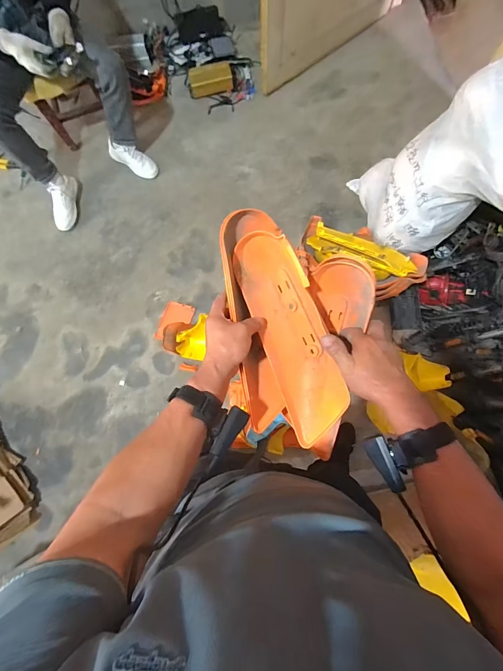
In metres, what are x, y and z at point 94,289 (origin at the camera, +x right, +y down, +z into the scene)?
(-0.718, -0.212, 1.397)

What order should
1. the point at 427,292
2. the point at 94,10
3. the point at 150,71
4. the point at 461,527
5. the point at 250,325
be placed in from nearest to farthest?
the point at 461,527 → the point at 250,325 → the point at 427,292 → the point at 94,10 → the point at 150,71

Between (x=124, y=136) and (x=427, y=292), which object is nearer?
(x=427, y=292)

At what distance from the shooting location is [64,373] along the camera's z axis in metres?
1.39

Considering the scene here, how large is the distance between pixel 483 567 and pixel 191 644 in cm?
26.8

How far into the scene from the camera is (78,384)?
1347 millimetres

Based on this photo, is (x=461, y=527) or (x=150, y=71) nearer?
(x=461, y=527)

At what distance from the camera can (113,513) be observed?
293mm

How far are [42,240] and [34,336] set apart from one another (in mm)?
441

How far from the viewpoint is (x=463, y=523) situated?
0.980 ft

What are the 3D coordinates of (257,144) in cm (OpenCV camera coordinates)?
(2.9, -91.1, 146.6)

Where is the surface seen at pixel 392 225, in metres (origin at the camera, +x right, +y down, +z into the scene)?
(0.513, -0.402, 1.118)

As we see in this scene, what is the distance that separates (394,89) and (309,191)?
0.58 metres

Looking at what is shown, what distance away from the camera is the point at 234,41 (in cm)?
152.8

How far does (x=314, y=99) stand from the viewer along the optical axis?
140.6 cm

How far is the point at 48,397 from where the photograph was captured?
4.428 ft

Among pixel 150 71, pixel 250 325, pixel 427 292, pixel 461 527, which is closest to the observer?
pixel 461 527

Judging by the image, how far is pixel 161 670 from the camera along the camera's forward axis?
15.7 centimetres

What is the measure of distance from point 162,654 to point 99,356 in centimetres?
134.3

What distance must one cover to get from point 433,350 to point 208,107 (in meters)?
1.54

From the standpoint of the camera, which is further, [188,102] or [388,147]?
[188,102]

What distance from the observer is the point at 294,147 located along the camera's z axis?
4.699 ft

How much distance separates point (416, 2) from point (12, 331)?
2.45 m
